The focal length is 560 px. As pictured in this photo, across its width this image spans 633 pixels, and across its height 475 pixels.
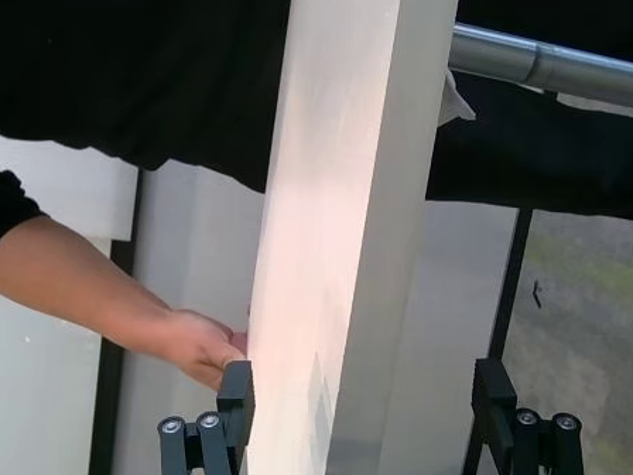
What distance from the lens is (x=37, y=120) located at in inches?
21.22

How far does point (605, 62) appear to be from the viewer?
355mm

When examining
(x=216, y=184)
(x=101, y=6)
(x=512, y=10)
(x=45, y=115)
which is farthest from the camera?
(x=216, y=184)

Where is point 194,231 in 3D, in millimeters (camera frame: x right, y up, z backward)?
(-287, 15, -1311)

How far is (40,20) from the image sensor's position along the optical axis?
0.47 metres

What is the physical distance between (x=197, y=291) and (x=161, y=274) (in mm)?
92

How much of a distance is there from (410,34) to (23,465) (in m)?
1.52

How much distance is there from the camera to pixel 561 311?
1298 mm

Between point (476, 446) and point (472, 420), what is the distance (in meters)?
0.07

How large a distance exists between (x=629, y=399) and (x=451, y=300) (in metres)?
0.51

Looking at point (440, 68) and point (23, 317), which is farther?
point (23, 317)

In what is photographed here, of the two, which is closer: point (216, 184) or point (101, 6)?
point (101, 6)

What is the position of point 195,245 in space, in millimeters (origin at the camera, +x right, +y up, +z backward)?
(-285, -18, -1318)

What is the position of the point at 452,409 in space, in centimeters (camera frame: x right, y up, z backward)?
(38.3, -48.3, -154.8)

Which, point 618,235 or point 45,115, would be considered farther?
point 618,235

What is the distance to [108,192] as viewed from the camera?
4.094ft

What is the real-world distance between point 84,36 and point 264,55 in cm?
16.0

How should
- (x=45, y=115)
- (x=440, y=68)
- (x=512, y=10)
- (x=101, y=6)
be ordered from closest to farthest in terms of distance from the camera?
(x=440, y=68) < (x=101, y=6) < (x=45, y=115) < (x=512, y=10)

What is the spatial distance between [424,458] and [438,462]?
4.8 cm

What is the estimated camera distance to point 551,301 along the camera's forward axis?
4.391 feet

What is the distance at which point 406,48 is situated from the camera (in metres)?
0.15

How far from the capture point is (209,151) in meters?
0.59

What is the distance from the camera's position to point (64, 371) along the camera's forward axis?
131.9cm
